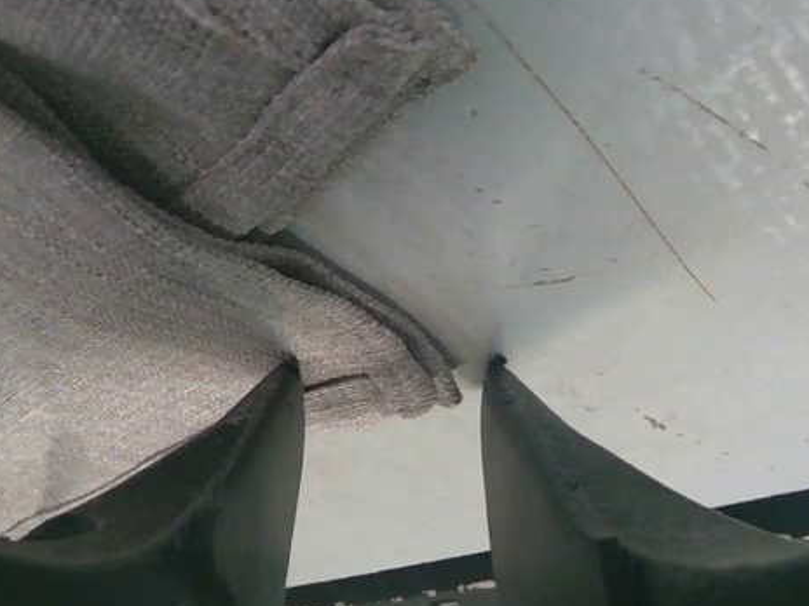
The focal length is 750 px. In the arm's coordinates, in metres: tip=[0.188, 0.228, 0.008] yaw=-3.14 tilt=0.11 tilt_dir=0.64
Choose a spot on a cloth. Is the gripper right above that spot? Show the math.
Cloth: at (21, 84)
Where the gripper would land: (392, 379)
Error right in the picture ≈ -0.045 m
Error up in the picture ≈ 0.072 m
Picture right, in the arm's axes = (cos(yaw), sin(yaw)) = (cos(-3.14), sin(-3.14)) = (-1.000, -0.002)
Picture up, in the arm's axes = (-sin(yaw), cos(yaw)) = (0.002, -1.000)
Move = error right · picture right + error up · picture up = -0.045 · (-1.000, -0.002) + 0.072 · (0.002, -1.000) = (0.045, -0.072) m
Goal = tip + move = (0.188, 0.228) + (0.045, -0.072) = (0.233, 0.156) m
Distance to move = √(0.045² + (-0.072)²) = 0.085 m
Lined up (within 0.02 m)? 0.085 ≥ 0.02, so no
